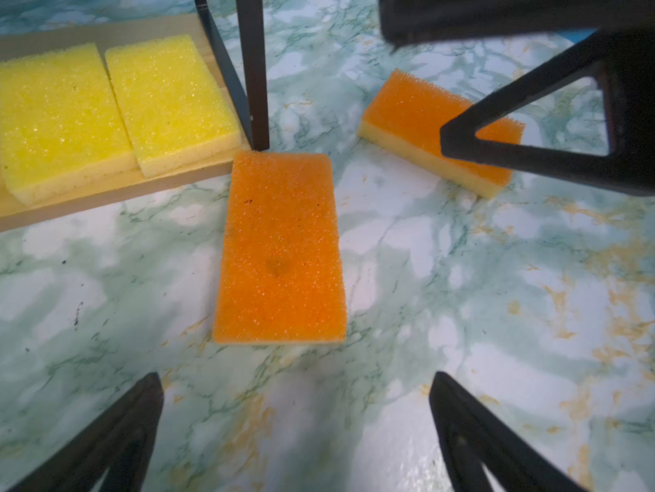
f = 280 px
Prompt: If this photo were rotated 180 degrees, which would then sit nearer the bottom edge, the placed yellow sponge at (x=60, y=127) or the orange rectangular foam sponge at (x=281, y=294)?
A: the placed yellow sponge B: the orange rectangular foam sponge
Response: A

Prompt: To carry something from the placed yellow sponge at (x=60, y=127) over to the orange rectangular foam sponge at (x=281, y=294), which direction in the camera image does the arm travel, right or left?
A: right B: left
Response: A

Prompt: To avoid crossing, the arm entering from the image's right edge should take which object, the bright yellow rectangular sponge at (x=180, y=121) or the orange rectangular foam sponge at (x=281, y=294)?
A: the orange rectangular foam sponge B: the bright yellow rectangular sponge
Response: A

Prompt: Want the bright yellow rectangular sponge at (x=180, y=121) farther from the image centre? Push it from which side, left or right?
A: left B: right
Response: B

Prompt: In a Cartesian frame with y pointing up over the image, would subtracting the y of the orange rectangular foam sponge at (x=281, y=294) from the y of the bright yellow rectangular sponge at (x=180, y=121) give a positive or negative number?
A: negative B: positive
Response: B

